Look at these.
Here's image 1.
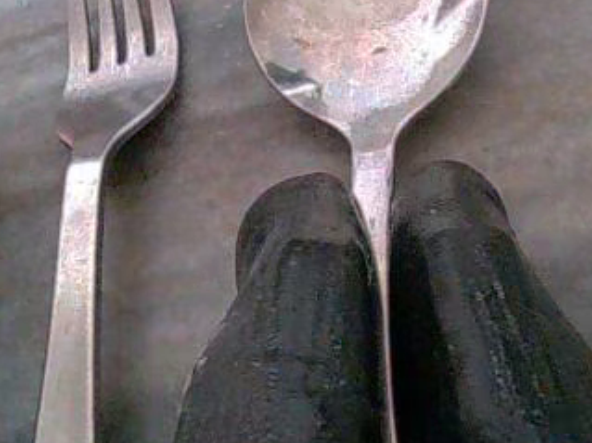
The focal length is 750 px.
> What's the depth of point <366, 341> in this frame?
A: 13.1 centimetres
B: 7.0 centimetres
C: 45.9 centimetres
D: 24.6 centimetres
B: 7.0 centimetres
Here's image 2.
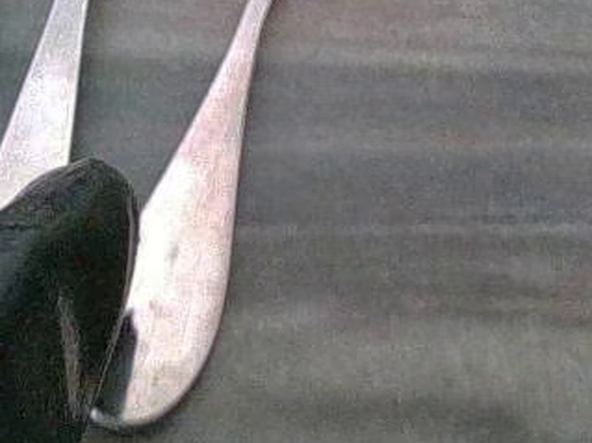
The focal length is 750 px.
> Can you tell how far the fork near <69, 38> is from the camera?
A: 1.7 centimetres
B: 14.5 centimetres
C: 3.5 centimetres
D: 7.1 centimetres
B: 14.5 centimetres
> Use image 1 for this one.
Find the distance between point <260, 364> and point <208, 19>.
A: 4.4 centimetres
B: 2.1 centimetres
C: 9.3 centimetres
C: 9.3 centimetres
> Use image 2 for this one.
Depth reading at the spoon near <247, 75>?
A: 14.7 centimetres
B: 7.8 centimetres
A: 14.7 centimetres
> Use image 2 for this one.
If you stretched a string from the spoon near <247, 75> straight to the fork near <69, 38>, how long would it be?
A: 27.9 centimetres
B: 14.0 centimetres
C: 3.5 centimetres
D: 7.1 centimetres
C: 3.5 centimetres
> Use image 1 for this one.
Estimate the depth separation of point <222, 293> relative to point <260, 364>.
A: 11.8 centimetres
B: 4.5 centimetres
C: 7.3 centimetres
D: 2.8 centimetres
B: 4.5 centimetres
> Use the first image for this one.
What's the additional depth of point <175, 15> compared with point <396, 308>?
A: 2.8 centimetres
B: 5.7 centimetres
B: 5.7 centimetres
